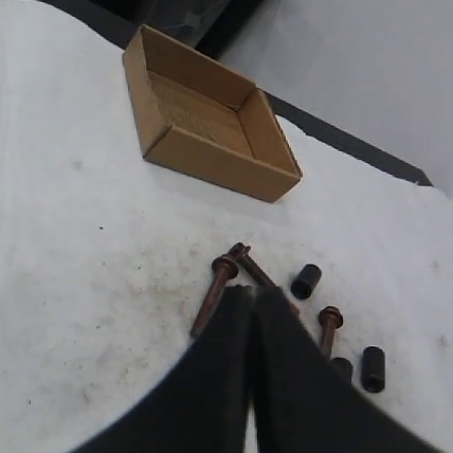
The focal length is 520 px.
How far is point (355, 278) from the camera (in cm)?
51.8
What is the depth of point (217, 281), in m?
0.372
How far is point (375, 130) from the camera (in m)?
1.027
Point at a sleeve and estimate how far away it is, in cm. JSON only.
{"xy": [306, 279], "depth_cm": 43.3}
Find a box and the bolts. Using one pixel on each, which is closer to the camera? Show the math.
Box: pixel (219, 156), depth ≈ 44.2 cm
Bolts: pixel (211, 291), depth ≈ 36.3 cm
Compare the depths: 36.3 < 44.2
Closer to the camera: bolts
